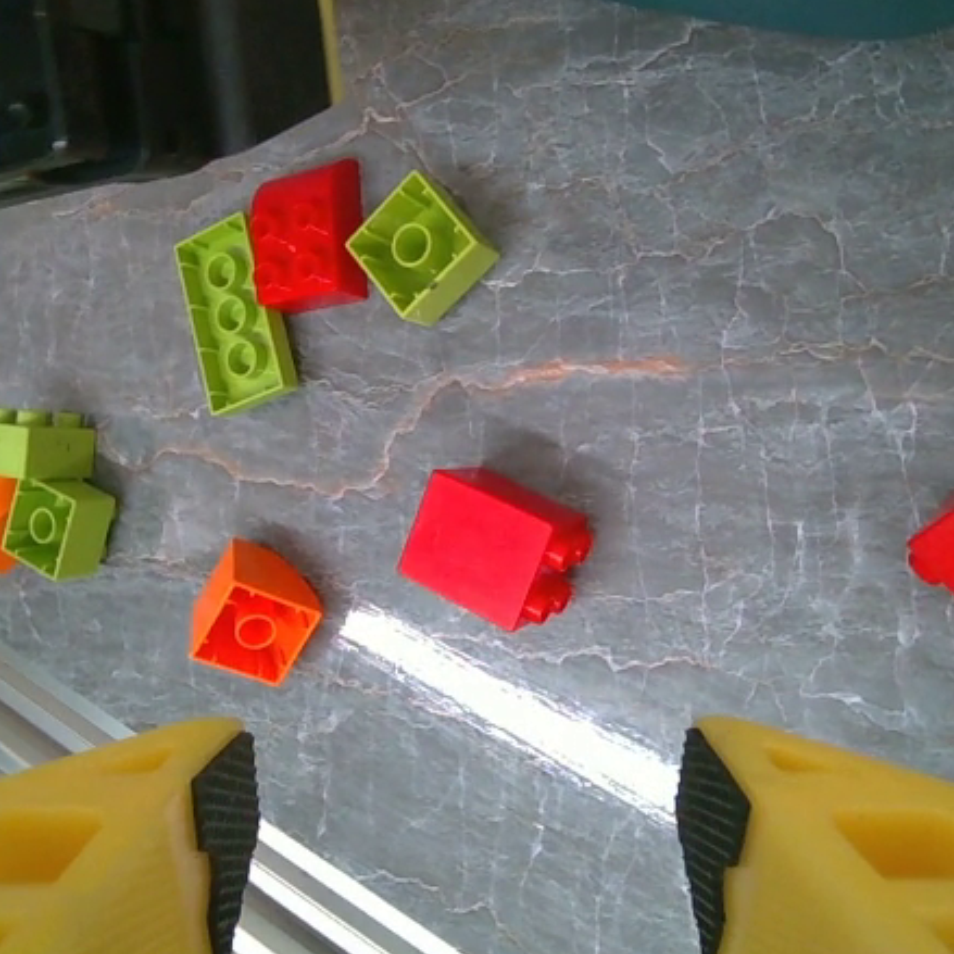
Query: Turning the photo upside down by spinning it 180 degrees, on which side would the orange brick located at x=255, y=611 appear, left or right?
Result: right
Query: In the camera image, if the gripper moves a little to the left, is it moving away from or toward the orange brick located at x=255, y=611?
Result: toward
